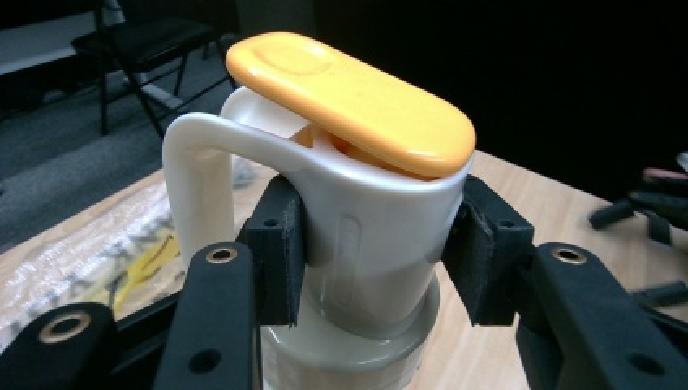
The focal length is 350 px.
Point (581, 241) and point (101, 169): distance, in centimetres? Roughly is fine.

around 157 centimetres

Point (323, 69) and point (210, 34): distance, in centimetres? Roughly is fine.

around 154 centimetres

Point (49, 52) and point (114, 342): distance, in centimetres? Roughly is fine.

around 210 centimetres

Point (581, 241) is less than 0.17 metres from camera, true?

no

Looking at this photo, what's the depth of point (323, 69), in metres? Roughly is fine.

around 0.09 metres

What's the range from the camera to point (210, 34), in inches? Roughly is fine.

around 55 inches

